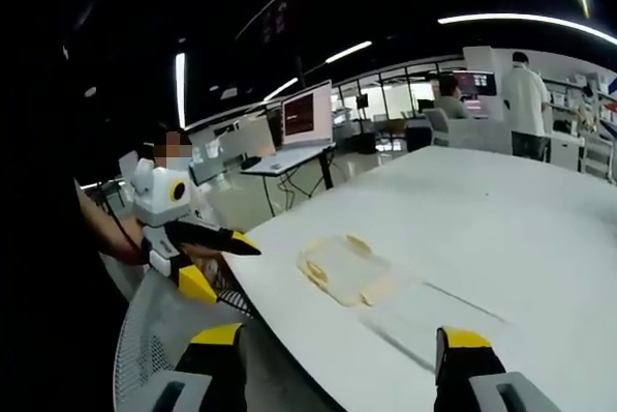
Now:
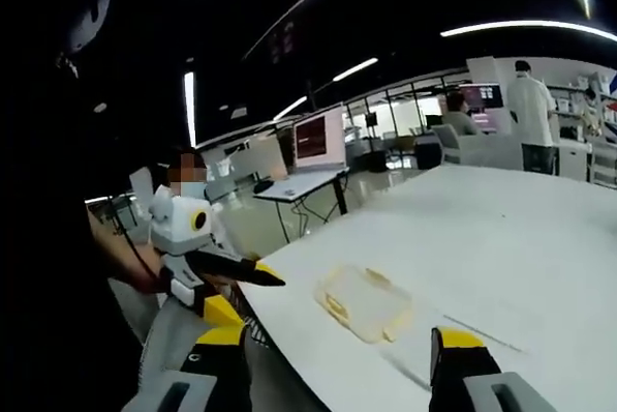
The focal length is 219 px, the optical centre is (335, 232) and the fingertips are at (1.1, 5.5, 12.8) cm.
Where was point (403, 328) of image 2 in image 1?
[384, 294]
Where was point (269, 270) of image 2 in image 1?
[245, 240]
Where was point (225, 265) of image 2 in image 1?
[204, 235]
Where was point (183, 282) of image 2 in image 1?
[160, 252]
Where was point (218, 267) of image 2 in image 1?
[196, 237]
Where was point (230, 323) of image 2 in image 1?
[203, 294]
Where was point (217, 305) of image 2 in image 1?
[191, 276]
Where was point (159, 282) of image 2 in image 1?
[141, 254]
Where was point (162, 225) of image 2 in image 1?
[143, 197]
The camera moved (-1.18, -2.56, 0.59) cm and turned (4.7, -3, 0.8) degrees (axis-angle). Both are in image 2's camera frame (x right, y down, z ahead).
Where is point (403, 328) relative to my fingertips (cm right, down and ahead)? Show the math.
Same point in image 1: (384, 294)
Lens distortion: too large to triangulate
Depth ~ 29.4 cm
Right of the camera ~ 10.2 cm
Down from the camera ~ 14.2 cm
Offset = (right, down, depth) - fingertips = (10.2, 14.2, 29.4) - (1.1, 5.5, 12.8) = (9.1, 8.7, 16.6) cm
Would the fingertips close on that exact spot? no
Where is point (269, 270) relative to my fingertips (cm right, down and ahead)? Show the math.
Same point in image 1: (245, 240)
Lens distortion: too large to triangulate
Depth ~ 28.4 cm
Right of the camera ~ -8.9 cm
Down from the camera ~ 5.1 cm
Offset = (right, down, depth) - fingertips = (-8.9, 5.1, 28.4) - (1.1, 5.5, 12.8) = (-10.0, -0.4, 15.6) cm
Would the fingertips close on that exact spot? no
